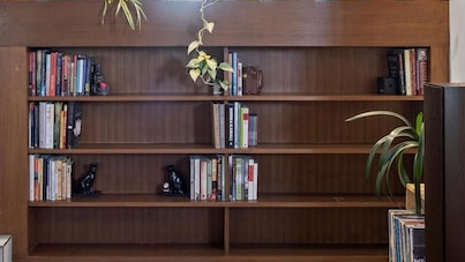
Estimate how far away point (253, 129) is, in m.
3.113
